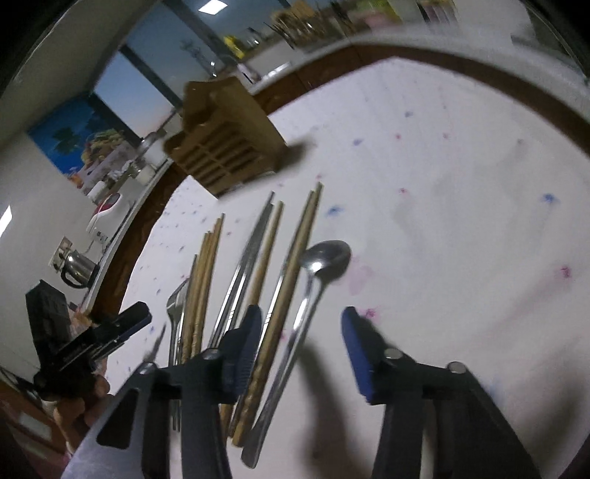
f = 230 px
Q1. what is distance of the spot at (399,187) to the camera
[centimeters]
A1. approximately 16.0 cm

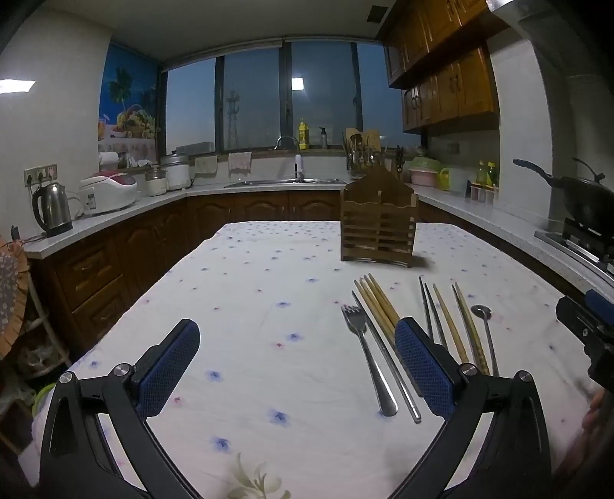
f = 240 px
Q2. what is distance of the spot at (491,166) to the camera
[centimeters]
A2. approximately 93.7 cm

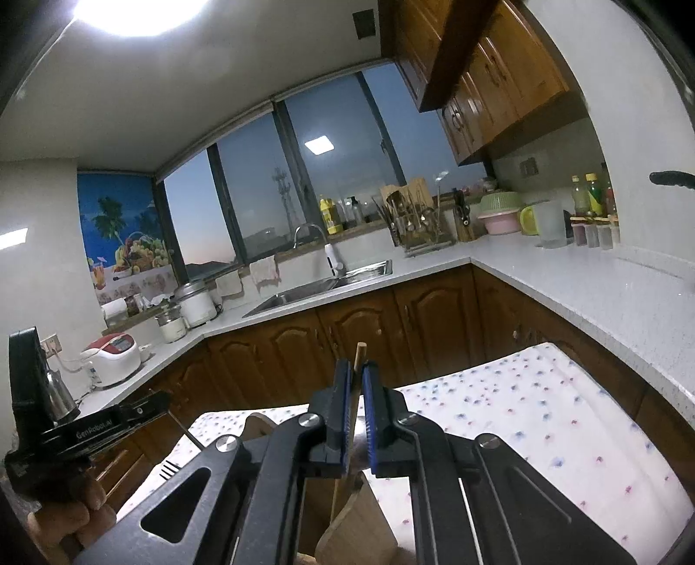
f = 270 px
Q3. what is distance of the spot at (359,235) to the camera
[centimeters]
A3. approximately 161.0 cm

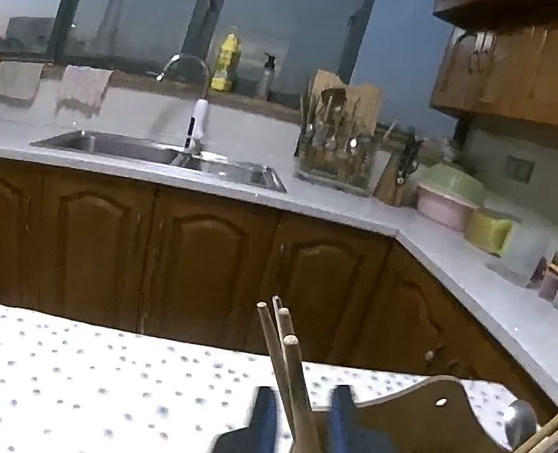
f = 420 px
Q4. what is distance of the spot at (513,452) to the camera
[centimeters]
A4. approximately 19.8 cm

